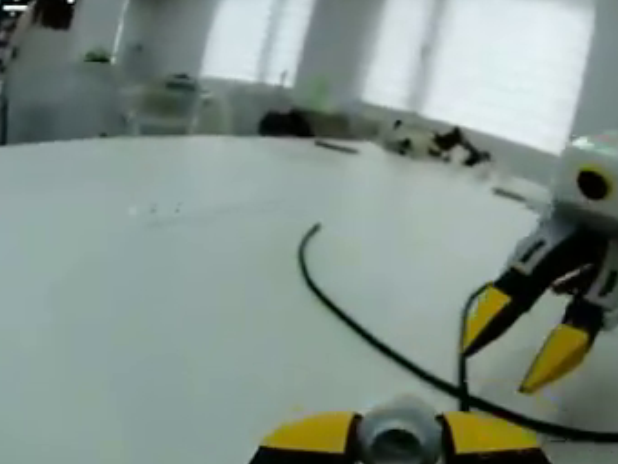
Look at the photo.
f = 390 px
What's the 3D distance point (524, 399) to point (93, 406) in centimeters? ~29 cm.
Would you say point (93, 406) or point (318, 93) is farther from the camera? Point (318, 93).
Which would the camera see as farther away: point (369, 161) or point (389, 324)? Point (369, 161).
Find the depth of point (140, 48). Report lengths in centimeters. ~495 cm.
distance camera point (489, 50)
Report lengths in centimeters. ~215 cm.
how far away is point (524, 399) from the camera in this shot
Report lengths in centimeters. ~24 cm.
